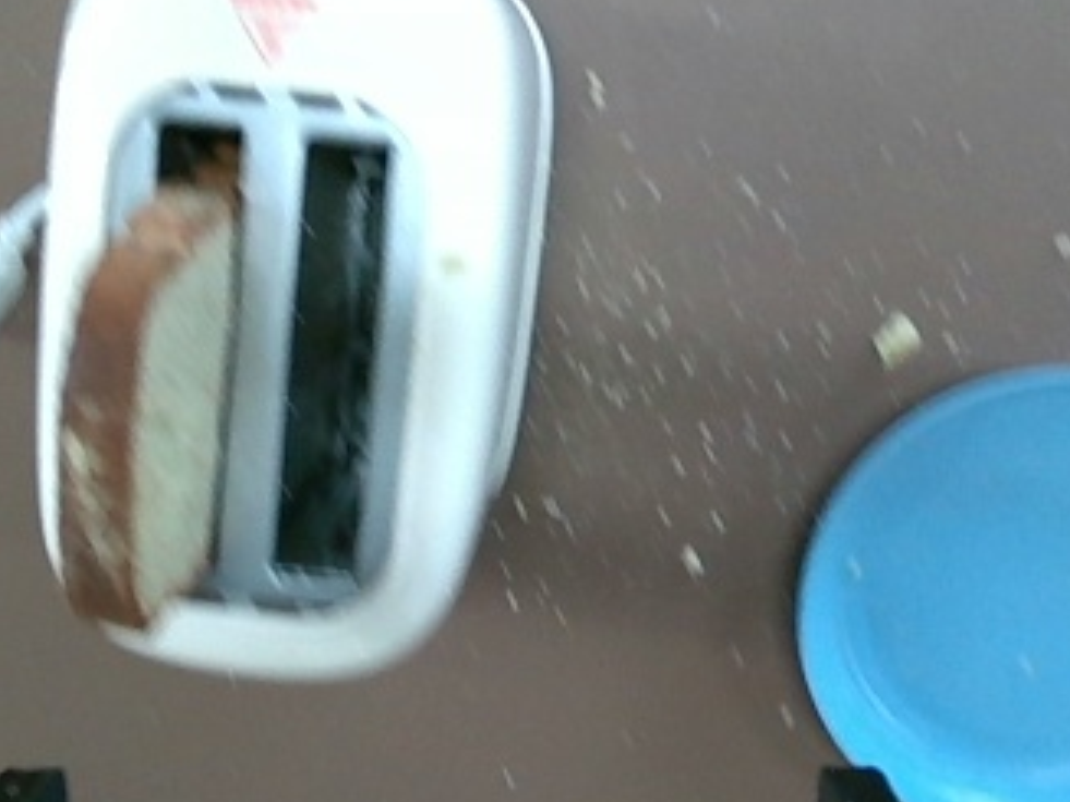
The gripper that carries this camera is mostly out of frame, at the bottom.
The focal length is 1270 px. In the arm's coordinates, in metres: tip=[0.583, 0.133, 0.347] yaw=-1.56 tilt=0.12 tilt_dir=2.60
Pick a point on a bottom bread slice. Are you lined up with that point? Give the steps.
Bottom bread slice: at (148, 364)
Spot straight below the gripper: (560, 299)
Offset right in the image ≈ -0.086 m
Offset up in the image ≈ 0.026 m (as if seen from straight overhead; perspective puts the point's pixel below the landing spot)
Image right, in the arm's axes = (cos(yaw), sin(yaw)) = (cos(-1.56), sin(-1.56)) = (0.011, -1.000)
Image up, in the arm's axes = (-sin(yaw), cos(yaw)) = (1.000, 0.011)
Move = offset right × image right + offset up × image up = -0.086 × (0.011, -1.000) + 0.026 × (1.000, 0.011) = (0.025, 0.086) m
Target = tip + move = (0.583, 0.133) + (0.025, 0.086) = (0.608, 0.219) m
Distance to move = √(0.025² + 0.086²) = 0.090 m
Lined up (within 0.02 m)? 0.090 ≥ 0.02, so no
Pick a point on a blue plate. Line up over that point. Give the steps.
Blue plate: at (1058, 577)
Spot straight below the gripper: (560, 299)
Offset right in the image ≈ 0.202 m
Offset up in the image ≈ -0.115 m
Image right, in the arm's axes = (cos(yaw), sin(yaw)) = (cos(-1.56), sin(-1.56)) = (0.011, -1.000)
Image up, in the arm's axes = (-sin(yaw), cos(yaw)) = (1.000, 0.011)
Move = offset right × image right + offset up × image up = 0.202 × (0.011, -1.000) + (-0.115) × (1.000, 0.011) = (-0.113, -0.203) m
Target = tip + move = (0.583, 0.133) + (-0.113, -0.203) = (0.470, -0.070) m
Distance to move = √((-0.113)² + (-0.203)²) = 0.232 m
Lined up before the move (within 0.02 m)? 0.232 ≥ 0.02, so no
